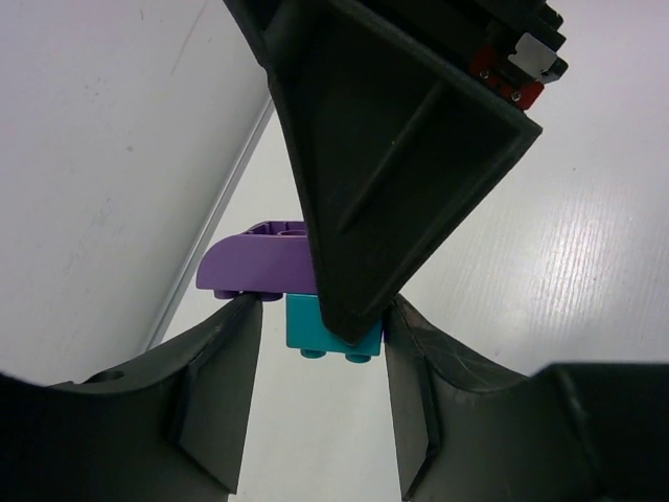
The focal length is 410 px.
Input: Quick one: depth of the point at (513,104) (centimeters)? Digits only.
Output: 9.5
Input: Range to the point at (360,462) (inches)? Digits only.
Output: 15.3
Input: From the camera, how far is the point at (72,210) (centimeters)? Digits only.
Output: 51.7
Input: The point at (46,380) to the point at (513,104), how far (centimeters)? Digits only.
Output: 63.3
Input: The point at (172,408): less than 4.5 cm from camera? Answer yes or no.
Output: No.
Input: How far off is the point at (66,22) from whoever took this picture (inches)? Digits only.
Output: 18.8
